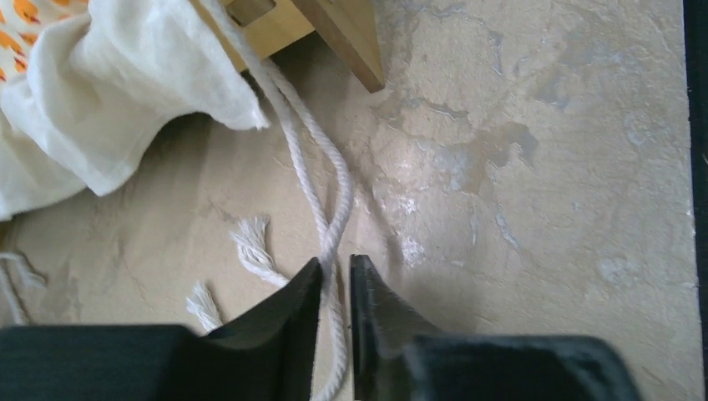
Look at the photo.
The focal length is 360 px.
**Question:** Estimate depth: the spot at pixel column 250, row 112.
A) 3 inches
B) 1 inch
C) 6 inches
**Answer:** C

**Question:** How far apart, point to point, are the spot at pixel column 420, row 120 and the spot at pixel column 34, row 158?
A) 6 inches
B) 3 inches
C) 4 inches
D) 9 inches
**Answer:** D

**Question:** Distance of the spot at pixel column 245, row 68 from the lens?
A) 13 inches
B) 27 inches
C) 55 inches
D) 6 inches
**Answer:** D

